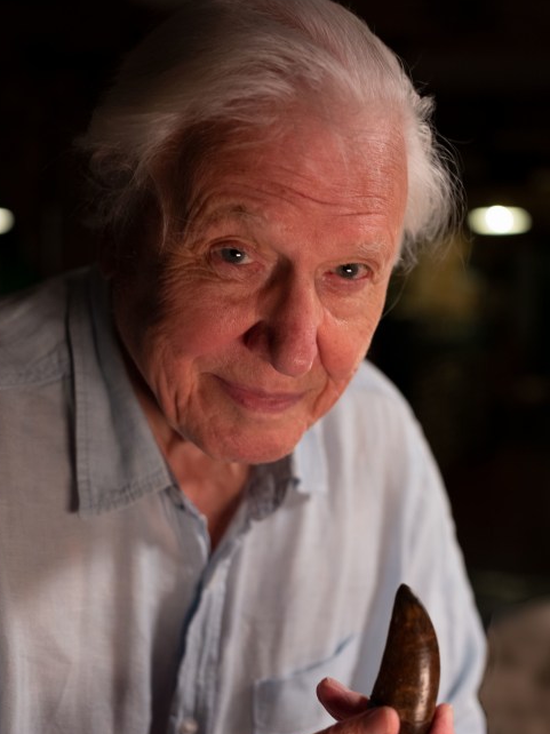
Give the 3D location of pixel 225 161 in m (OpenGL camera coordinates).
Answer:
(-0.05, 0.19, -1.05)

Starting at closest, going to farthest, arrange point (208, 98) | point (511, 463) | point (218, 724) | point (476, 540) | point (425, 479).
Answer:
point (208, 98)
point (218, 724)
point (425, 479)
point (476, 540)
point (511, 463)

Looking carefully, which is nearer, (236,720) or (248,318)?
(248,318)

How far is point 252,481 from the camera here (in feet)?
4.48

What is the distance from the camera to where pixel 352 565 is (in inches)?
55.9

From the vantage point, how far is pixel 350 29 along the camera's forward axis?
109 cm

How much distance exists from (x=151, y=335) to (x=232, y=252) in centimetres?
15

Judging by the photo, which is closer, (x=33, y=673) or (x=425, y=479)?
(x=33, y=673)

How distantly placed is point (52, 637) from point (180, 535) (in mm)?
188

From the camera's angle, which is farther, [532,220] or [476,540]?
[532,220]

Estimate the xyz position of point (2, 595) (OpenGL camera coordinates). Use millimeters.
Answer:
(-286, -240, -1156)

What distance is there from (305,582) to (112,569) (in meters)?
0.26

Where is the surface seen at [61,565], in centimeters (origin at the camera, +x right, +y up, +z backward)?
(-24, -22, -122)

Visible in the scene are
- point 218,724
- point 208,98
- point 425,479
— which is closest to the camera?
point 208,98

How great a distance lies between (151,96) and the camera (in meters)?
1.07

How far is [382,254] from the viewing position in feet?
3.61

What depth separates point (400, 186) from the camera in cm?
111

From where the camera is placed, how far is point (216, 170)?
41.5 inches

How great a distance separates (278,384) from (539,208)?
11.8 meters

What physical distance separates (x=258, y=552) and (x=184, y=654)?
0.16 metres

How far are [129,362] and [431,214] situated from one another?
0.40 meters

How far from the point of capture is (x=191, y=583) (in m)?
1.29

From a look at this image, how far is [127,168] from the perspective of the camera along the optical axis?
1134 millimetres
